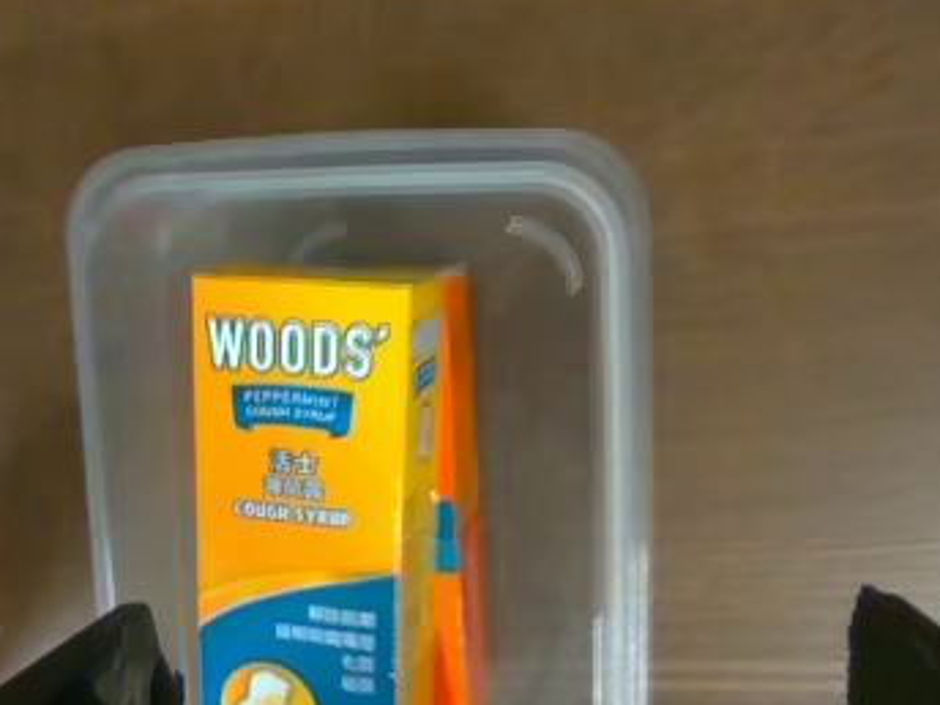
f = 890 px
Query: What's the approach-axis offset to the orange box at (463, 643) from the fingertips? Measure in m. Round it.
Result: 0.13 metres.
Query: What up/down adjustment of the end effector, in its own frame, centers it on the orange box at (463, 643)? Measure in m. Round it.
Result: Down by 0.12 metres.
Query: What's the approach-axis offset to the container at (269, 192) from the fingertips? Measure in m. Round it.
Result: 0.13 metres.
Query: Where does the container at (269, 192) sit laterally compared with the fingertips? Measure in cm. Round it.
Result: Left by 5 centimetres.
